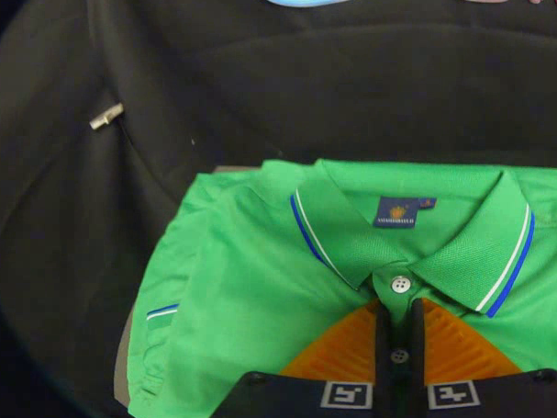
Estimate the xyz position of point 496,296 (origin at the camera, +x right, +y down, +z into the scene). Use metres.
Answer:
(0.106, 0.056, 0.119)

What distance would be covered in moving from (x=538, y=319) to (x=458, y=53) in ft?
1.87

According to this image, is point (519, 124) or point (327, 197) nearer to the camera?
point (327, 197)

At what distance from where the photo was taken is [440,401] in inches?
2.24

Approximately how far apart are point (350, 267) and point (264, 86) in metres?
0.62

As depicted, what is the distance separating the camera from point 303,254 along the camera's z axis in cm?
19.1

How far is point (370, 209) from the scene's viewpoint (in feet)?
0.63

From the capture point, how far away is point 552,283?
0.11m

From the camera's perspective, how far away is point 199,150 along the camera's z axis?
0.92m

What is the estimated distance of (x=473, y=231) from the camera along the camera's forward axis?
0.14 m

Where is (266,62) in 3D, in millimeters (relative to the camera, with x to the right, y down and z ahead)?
(-56, -367, 609)

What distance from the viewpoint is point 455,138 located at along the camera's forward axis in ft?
1.92

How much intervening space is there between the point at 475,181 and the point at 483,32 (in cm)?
47.7

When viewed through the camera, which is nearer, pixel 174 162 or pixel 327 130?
pixel 327 130

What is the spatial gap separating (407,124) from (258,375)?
26.12 inches

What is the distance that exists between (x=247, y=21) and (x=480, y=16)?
0.48 metres

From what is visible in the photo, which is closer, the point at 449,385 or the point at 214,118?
the point at 449,385

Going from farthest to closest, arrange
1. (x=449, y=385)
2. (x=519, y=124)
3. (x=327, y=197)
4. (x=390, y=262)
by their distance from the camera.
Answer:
1. (x=519, y=124)
2. (x=327, y=197)
3. (x=390, y=262)
4. (x=449, y=385)

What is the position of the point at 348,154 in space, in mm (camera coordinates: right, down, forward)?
(174, -158, 739)

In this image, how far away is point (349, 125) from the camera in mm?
668

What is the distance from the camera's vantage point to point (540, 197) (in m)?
0.15

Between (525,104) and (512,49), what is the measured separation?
15.5 cm

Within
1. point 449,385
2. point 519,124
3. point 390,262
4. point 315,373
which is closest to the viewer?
point 449,385
